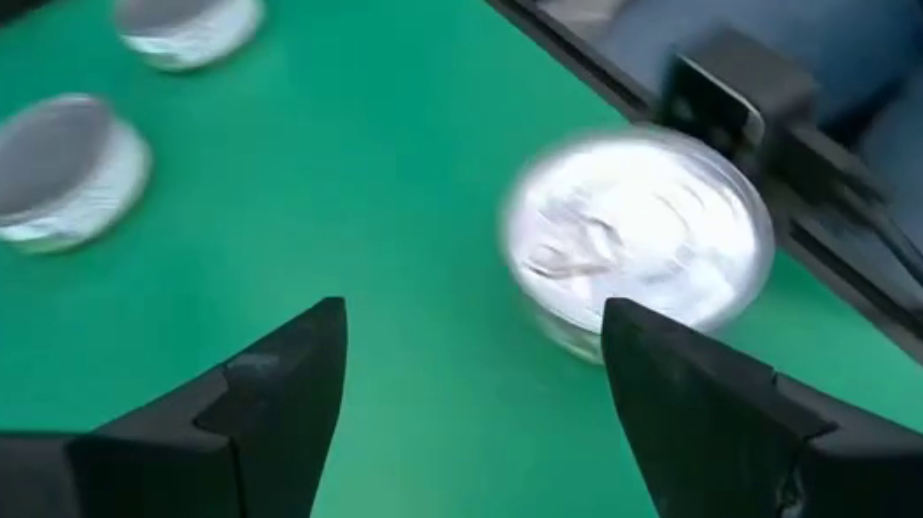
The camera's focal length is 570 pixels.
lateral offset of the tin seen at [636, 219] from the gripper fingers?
6.1 cm right
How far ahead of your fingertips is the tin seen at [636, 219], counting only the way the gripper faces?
8.7 cm
